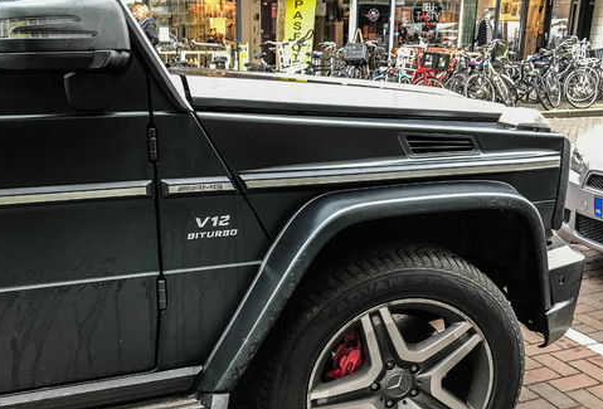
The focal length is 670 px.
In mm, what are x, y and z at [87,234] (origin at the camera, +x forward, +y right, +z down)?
(1976, -639, 90)

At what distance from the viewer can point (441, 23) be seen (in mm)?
19946

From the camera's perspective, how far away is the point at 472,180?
2.48m

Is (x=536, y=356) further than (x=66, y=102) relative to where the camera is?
Yes

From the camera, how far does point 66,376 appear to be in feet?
6.72

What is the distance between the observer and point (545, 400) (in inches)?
133

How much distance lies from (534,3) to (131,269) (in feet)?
71.9

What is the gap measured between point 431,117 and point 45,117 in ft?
4.53

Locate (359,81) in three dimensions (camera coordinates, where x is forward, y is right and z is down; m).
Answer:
(3.35, 0.29, -0.61)

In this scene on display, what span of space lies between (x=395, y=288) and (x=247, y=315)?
53 cm

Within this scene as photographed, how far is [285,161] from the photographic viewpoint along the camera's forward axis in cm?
220

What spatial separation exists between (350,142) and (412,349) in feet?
2.60

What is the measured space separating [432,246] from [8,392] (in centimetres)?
153

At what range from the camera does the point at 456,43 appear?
20.3m

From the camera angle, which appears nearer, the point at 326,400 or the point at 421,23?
the point at 326,400

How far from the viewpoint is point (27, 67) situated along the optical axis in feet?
5.42

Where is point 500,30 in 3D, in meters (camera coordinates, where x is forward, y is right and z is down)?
(21.02, 6.14, -5.36)

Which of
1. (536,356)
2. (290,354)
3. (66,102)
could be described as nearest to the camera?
(66,102)

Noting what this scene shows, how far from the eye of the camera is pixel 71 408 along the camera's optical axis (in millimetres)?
2063

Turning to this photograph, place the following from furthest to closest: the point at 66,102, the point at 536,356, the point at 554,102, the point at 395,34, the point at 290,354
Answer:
the point at 395,34 → the point at 554,102 → the point at 536,356 → the point at 290,354 → the point at 66,102

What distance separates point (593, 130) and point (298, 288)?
168 inches

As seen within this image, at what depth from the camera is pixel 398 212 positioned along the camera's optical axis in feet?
7.38

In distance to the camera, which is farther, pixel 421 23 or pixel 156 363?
pixel 421 23
